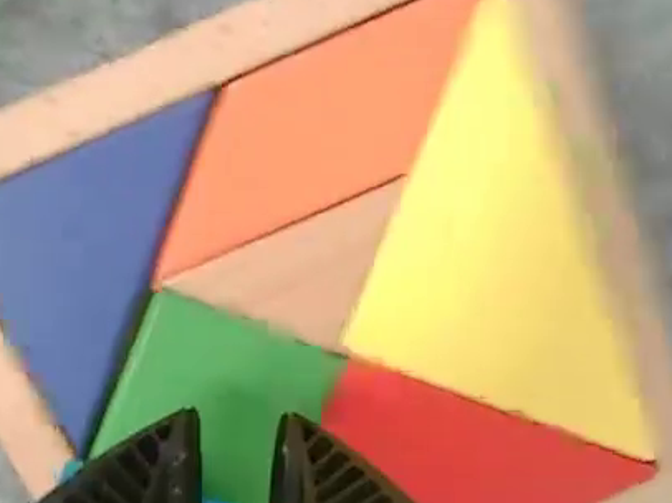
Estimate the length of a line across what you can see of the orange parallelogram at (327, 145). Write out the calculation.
Physical size ≈ 2.7 cm
Opposite edges: (288, 57), (350, 198)
Size in the image = sqrt((350 - 288)^2 + (198 - 57)^2) = 154 px
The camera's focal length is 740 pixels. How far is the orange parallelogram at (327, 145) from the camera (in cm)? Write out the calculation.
Depth = focal length * physical size / size in the image = 740 * 2.7 / 154 = 13.0 cm
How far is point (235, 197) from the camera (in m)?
0.132
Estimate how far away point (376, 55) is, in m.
0.131
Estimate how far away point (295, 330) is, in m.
0.137
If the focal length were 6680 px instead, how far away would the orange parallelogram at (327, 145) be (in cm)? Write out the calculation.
Depth = focal length * physical size / size in the image = 6680 * 2.7 / 154 = 117.1 cm
